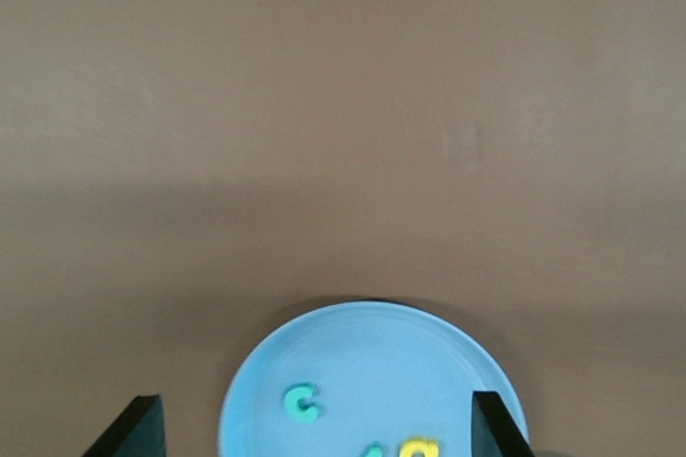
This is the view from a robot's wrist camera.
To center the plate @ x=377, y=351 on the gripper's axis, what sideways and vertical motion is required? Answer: 2.5 cm to the right; 4.8 cm down
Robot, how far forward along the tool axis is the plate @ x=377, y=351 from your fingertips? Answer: 17.8 cm
